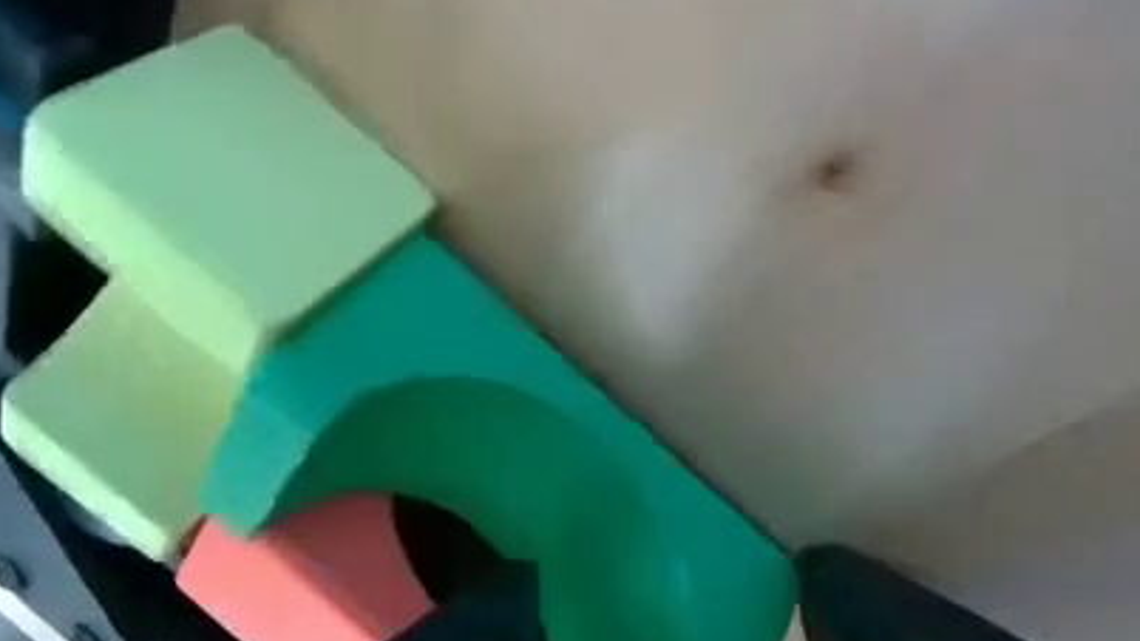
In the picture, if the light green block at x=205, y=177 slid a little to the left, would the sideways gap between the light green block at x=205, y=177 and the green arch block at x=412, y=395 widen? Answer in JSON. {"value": "yes"}
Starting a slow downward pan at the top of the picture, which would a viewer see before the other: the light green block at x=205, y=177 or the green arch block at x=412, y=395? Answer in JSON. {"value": "the light green block"}
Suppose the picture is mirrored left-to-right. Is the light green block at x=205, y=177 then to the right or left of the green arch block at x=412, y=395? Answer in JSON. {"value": "right"}
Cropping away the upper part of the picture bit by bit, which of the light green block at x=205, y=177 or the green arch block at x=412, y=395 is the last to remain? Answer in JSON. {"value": "the green arch block"}
